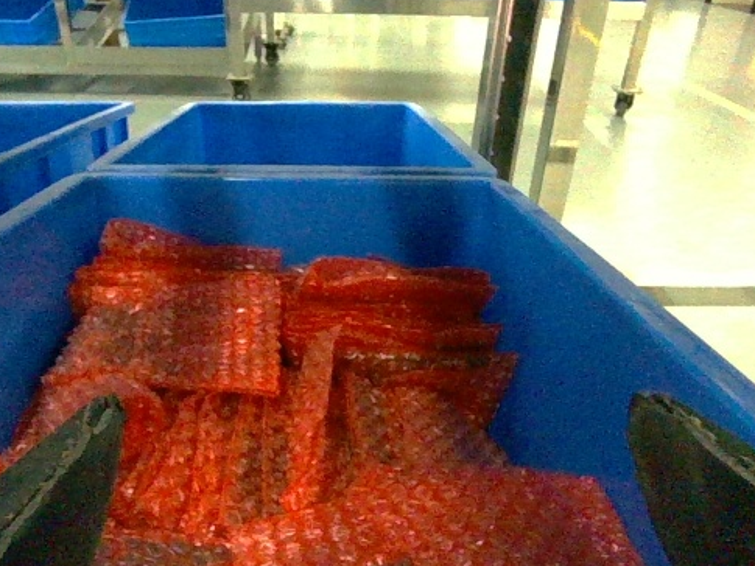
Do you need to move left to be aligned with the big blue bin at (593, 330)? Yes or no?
No.
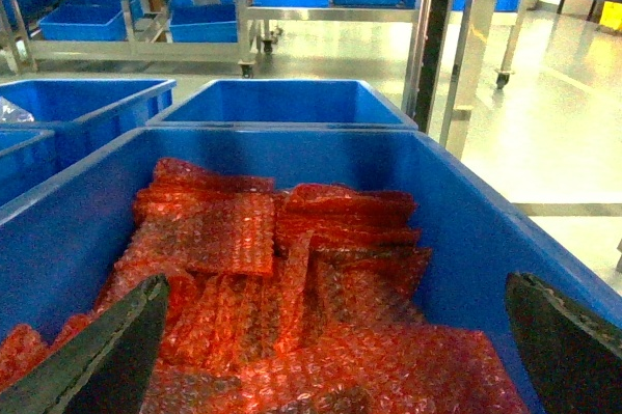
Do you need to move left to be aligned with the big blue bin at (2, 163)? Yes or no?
Yes.
